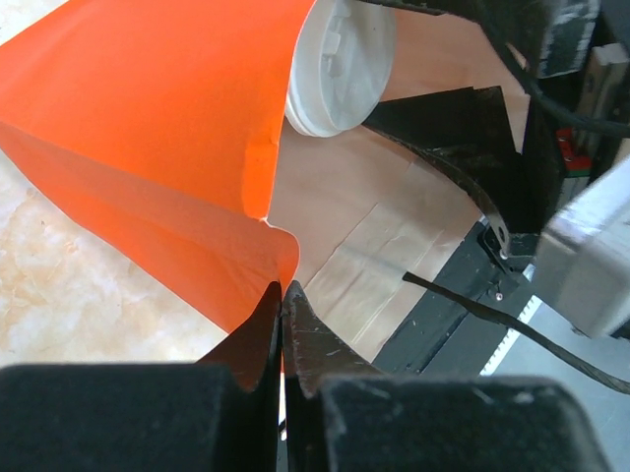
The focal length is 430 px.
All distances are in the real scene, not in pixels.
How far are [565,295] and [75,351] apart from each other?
30.9cm

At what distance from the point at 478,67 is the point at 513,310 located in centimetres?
33.8

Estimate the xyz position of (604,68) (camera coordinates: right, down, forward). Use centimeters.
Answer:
(8.6, -5.0, 13.1)

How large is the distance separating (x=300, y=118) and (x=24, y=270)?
0.767 ft

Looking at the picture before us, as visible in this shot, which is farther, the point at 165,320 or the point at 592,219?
the point at 165,320

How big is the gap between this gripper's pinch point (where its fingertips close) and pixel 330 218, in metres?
0.104

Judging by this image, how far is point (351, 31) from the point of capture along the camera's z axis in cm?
21.6

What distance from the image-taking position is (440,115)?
0.799 ft

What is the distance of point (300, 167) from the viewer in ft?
0.910

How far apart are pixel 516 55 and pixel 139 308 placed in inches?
11.71

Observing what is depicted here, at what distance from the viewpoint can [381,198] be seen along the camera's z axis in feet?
0.812

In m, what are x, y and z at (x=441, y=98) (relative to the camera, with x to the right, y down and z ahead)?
(0.072, -0.079, 0.249)

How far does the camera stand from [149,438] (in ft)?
0.097

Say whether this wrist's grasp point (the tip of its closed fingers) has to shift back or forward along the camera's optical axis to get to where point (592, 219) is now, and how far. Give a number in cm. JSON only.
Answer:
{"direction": "back", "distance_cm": 3.7}

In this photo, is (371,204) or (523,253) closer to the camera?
(523,253)

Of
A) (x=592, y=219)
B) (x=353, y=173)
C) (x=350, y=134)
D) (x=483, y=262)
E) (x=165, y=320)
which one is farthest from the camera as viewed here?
(x=483, y=262)

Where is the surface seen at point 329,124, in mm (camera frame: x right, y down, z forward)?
(7, -60, 229)

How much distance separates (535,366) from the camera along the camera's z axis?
1.684 feet

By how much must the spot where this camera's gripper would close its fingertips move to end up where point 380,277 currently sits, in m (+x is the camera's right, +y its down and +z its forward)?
(0.043, 0.001, 0.065)

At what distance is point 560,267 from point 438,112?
0.148 m

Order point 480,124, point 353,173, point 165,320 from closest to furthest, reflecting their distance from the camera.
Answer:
point 480,124
point 353,173
point 165,320

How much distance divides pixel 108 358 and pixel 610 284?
0.313 meters

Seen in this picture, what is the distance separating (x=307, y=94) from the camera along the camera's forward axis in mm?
213

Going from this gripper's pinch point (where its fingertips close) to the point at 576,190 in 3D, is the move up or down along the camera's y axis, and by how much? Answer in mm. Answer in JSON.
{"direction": "up", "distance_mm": 37}

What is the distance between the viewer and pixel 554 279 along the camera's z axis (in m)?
0.124

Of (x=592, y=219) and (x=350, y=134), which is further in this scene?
(x=350, y=134)

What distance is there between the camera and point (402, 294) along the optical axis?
20.8 centimetres
